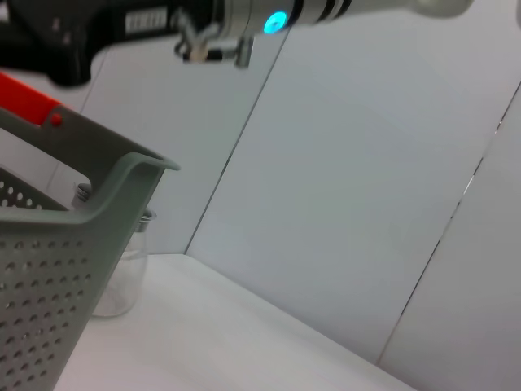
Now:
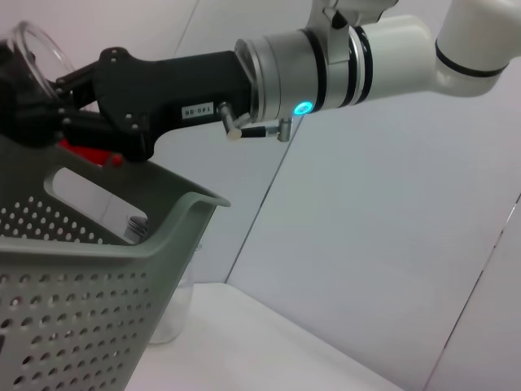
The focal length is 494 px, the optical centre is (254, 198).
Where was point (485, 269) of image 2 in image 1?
[441, 239]
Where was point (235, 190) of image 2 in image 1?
[194, 159]
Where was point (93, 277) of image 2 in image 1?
[19, 245]
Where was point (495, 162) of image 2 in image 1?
[454, 133]
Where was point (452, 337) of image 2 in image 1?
[407, 306]
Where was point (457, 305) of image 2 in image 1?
[413, 275]
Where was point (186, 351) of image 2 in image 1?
[139, 324]
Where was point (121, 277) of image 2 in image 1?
[53, 245]
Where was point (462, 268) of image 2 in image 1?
[419, 238]
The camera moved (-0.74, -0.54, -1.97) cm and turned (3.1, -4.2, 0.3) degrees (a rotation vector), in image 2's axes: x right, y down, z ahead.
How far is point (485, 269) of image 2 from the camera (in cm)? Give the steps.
Match in image 1: (441, 239)
Lens distortion: small
Without the rotation = (441, 239) rotated by (-3.1, 4.2, -0.3) degrees = (485, 267)
Disparity in y = 267 - 269 = -2 px, too small to triangulate
Depth by eye ≈ 78.9 cm
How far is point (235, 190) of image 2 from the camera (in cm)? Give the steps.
Match in image 1: (194, 159)
Lens distortion: small
Without the rotation = (194, 159) rotated by (-3.1, 4.2, -0.3) degrees = (230, 186)
Disparity in x = 230 - 235 = -5 px, too small to triangulate
Depth by eye ≈ 83.1 cm
